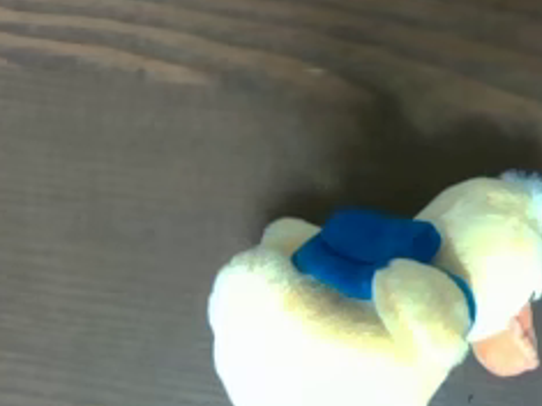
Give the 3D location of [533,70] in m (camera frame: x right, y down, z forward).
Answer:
(0.101, -0.052, 0.275)

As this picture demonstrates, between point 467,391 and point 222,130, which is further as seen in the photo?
point 222,130

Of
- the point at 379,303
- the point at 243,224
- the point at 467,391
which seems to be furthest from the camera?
the point at 243,224

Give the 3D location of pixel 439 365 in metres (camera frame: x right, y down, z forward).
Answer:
(0.046, 0.045, 0.203)

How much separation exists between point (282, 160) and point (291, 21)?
54mm

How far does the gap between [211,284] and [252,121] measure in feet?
0.207

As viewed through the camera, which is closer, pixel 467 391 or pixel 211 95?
pixel 467 391

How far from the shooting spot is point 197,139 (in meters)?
0.297

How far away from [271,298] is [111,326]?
92 mm

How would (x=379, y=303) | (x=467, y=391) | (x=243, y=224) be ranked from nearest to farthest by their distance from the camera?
1. (x=379, y=303)
2. (x=467, y=391)
3. (x=243, y=224)

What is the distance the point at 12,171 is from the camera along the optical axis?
1.012 ft

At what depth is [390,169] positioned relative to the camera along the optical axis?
28.2cm

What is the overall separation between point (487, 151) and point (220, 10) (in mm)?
116

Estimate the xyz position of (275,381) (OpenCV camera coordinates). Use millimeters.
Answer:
(2, 52, 223)

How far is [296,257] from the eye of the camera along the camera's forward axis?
9.45 inches

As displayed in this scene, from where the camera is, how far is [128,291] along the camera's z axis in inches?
11.65

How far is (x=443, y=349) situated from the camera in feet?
0.651

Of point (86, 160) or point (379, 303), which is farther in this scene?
point (86, 160)

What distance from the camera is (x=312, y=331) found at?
0.220 meters

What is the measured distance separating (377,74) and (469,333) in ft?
0.389

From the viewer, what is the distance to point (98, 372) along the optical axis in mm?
295

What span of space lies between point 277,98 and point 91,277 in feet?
0.313

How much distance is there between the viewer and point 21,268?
30.4cm
